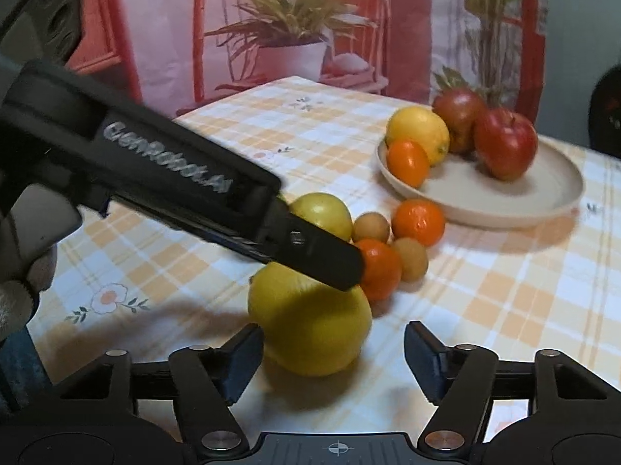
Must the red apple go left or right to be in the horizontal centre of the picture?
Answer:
Left
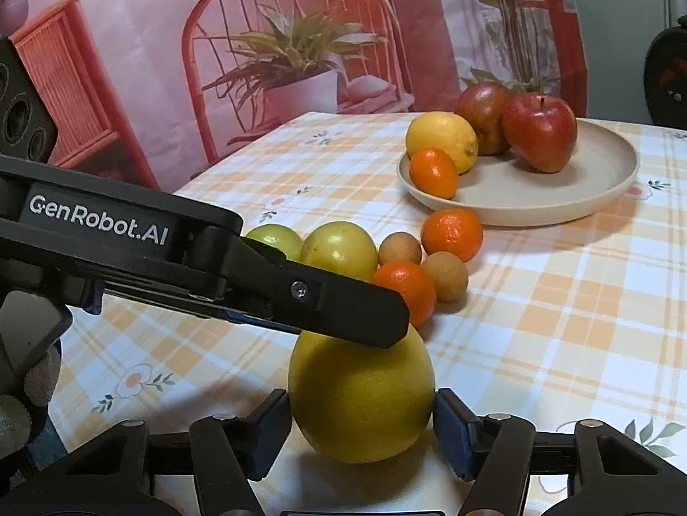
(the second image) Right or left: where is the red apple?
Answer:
Right
